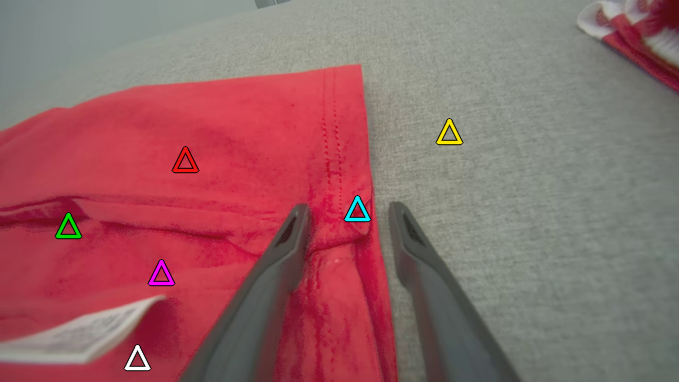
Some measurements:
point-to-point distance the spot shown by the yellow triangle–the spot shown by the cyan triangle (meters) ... 0.05
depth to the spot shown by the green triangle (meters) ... 0.11
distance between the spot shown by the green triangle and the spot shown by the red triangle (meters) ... 0.06
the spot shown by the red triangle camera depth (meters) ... 0.11
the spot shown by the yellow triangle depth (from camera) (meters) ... 0.11
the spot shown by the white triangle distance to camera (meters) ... 0.08
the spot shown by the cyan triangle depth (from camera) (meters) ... 0.10
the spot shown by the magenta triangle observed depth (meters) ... 0.10
